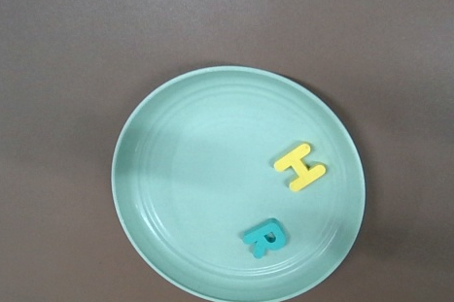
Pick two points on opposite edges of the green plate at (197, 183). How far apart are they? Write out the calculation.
Physical size ≈ 19.7 cm
Edge pixels: (112, 185), (364, 185)
Apparent size = 364 - 112 = 252 px
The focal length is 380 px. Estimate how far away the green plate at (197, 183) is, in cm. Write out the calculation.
Depth = focal length * physical size / apparent size = 380 * 19.7 / 252 = 29.7 cm
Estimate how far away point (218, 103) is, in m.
0.290
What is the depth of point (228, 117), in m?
0.294
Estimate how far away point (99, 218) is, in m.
0.351
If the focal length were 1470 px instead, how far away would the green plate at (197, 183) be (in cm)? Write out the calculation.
Depth = focal length * physical size / apparent size = 1470 * 19.7 / 252 = 114.9 cm
